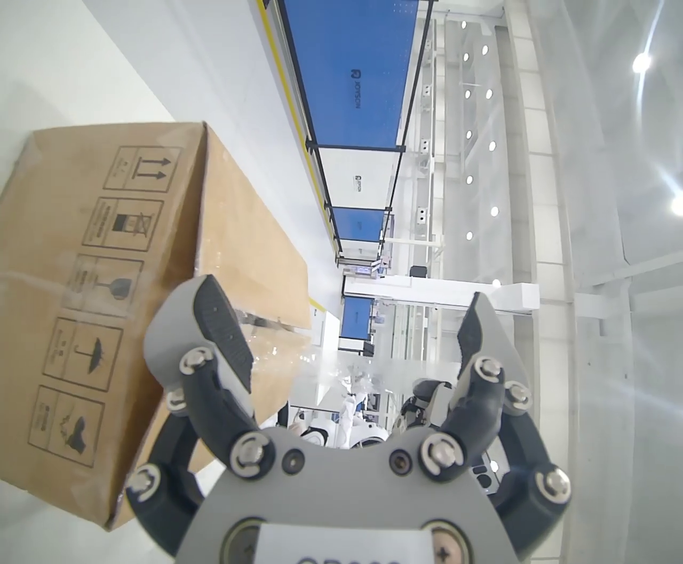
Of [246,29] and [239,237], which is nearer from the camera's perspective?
[239,237]

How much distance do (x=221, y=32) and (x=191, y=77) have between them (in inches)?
16.23

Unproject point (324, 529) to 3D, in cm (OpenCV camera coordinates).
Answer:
(-0.5, 4.6, 4.5)

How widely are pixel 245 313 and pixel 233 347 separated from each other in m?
0.131

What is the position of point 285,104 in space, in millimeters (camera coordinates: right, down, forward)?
(-568, -1598, 2245)

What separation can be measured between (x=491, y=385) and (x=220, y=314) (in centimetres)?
9.5

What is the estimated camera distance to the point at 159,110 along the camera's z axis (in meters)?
0.295

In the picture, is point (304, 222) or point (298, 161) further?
point (304, 222)

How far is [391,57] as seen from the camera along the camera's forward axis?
77.61 inches

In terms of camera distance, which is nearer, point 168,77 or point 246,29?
point 168,77

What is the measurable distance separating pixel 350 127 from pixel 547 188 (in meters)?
3.988

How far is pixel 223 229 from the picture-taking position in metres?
0.179

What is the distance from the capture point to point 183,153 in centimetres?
15.4

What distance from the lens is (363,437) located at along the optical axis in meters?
1.846

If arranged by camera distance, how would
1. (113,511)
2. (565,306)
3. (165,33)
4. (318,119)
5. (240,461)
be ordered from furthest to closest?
(565,306) → (318,119) → (165,33) → (113,511) → (240,461)

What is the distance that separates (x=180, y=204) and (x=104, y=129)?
0.091m

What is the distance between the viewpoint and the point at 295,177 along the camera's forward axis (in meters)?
2.746

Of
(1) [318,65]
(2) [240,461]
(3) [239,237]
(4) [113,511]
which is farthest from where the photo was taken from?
(1) [318,65]

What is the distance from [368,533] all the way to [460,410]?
38 mm

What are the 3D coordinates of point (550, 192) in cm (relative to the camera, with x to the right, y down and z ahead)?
(364.6, -163.1, 444.6)

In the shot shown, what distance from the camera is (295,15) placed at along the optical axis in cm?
172.1

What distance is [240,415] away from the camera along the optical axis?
0.069 meters

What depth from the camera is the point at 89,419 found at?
0.119 m
